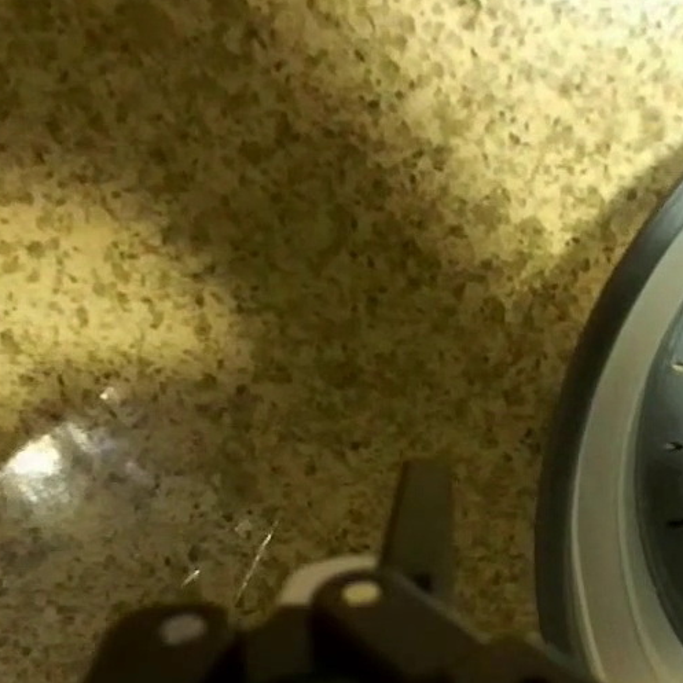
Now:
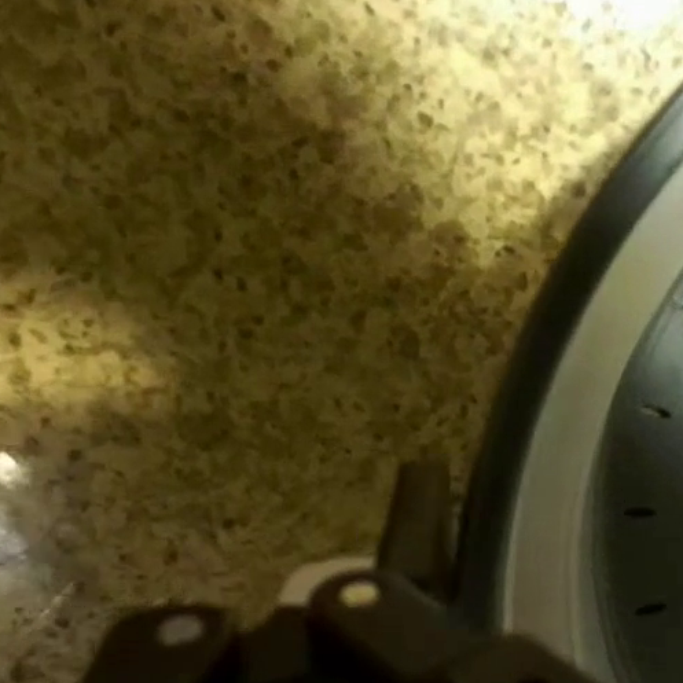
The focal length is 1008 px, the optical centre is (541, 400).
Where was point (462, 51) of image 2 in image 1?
[544, 86]
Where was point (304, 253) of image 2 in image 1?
[419, 240]
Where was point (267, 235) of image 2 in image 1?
[391, 225]
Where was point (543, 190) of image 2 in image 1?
[604, 194]
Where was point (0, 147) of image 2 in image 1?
[194, 155]
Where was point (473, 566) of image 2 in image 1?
[552, 475]
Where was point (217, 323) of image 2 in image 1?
[350, 291]
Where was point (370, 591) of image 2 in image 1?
on the gripper
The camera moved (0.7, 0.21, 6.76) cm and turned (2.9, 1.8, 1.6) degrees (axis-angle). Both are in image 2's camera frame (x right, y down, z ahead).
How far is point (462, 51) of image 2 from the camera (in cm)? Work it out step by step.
Match in image 1: (544, 86)
Lens distortion: small
Without the rotation = (544, 86) rotated by (-2.9, -1.8, -1.6) degrees = (505, 141)
Parallax in y = 141 - 51 = 90 px
Pixels from centre = 141 - 400 = -259 px
Depth = (focal length · move down - pixels from centre · move ahead) / parallax = (1008 · 0.21 - (-259) · 6.76) / 90 = (211.68 - (-1750.84)) / 90 = 1962.52 / 90 = 21.8 cm
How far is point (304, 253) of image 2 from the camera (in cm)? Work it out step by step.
Match in image 1: (419, 240)
Lens distortion: small
Without the rotation = (419, 240) rotated by (-2.9, -1.8, -1.6) degrees = (384, 295)
Parallax in x = 384 - 304 = 80 px
Pixels from centre = 384 - 541 = -157 px
Depth = (focal length · move right - pixels from centre · move ahead) / parallax = (1008 · 0.7 - (-157) · 6.76) / 80 = (705.6 - (-1061.32)) / 80 = 1766.92 / 80 = 22.1 cm
